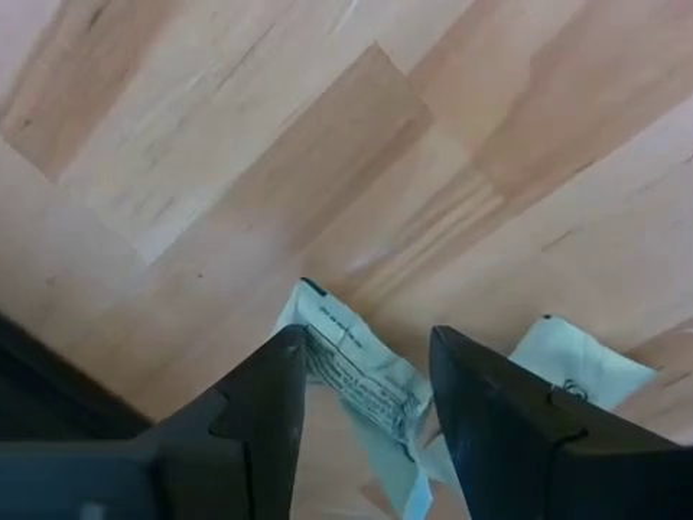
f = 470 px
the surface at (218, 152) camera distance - 9 cm.
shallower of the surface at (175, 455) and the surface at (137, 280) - The surface at (175, 455).
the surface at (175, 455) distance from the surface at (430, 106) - 7 cm.
